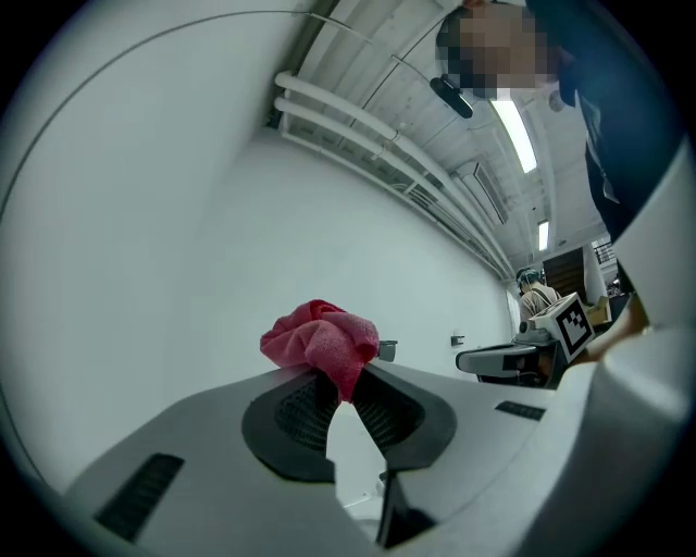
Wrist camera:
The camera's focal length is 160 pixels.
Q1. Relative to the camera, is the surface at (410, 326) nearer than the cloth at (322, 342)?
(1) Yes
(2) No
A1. 2

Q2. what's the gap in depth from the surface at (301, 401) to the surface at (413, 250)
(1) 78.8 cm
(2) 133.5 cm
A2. 2

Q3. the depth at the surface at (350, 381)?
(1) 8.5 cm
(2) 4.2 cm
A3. 1

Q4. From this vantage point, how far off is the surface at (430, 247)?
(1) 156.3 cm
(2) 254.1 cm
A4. 1

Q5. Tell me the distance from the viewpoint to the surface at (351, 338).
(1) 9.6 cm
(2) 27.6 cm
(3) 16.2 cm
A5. 1

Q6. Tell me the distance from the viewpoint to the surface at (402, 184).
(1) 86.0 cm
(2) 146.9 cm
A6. 2

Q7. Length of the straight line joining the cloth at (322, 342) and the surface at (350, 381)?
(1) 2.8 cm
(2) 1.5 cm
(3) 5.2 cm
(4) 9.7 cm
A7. 1

